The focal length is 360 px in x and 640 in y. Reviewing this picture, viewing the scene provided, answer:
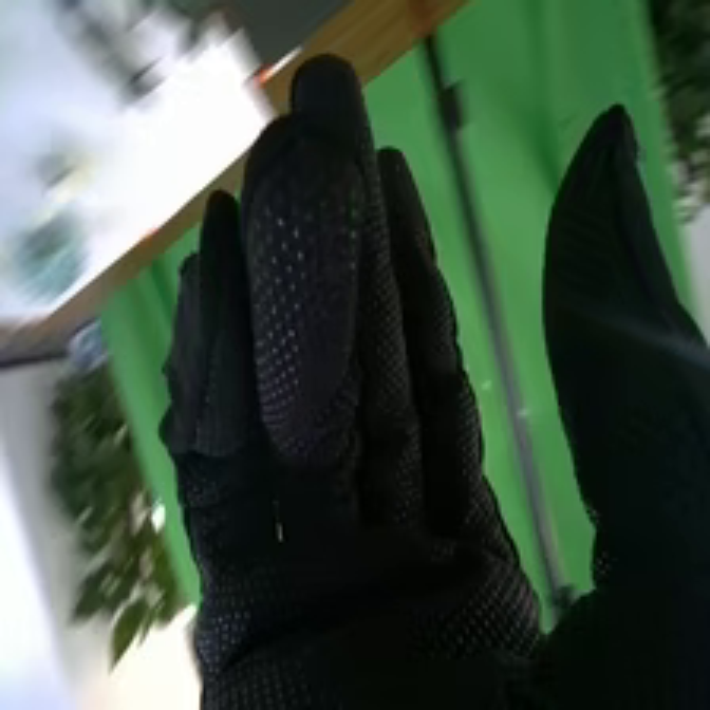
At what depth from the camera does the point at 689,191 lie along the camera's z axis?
90.46 inches

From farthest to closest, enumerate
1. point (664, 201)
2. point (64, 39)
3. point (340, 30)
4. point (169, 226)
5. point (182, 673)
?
1. point (182, 673)
2. point (664, 201)
3. point (169, 226)
4. point (340, 30)
5. point (64, 39)

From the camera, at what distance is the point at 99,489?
262.9 centimetres

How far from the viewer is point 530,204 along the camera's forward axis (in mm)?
1223

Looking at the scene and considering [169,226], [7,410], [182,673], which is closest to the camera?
[169,226]

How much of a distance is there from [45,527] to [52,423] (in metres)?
0.442

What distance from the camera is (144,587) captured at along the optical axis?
9.179 ft

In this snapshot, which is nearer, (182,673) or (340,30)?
(340,30)

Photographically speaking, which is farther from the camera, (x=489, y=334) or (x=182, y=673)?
(x=182, y=673)

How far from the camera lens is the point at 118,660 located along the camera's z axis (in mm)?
2696

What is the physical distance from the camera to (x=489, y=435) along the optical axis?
129.0cm

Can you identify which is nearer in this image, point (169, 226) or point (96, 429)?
point (169, 226)

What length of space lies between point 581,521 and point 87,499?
312.2 cm

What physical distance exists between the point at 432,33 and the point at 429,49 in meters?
0.011

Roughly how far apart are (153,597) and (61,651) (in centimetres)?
56.9

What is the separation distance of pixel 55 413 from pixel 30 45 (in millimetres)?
3285

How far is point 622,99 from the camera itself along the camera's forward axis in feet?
3.633

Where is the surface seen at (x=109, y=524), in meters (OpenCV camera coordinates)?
(-1.900, 0.737, 2.709)

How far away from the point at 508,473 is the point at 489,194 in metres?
0.565

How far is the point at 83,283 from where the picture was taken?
1.308 feet

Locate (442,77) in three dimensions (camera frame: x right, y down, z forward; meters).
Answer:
(0.102, -0.189, 0.435)

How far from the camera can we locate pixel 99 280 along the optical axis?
415mm

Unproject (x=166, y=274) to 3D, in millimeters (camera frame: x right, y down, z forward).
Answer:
(-725, -167, 1345)
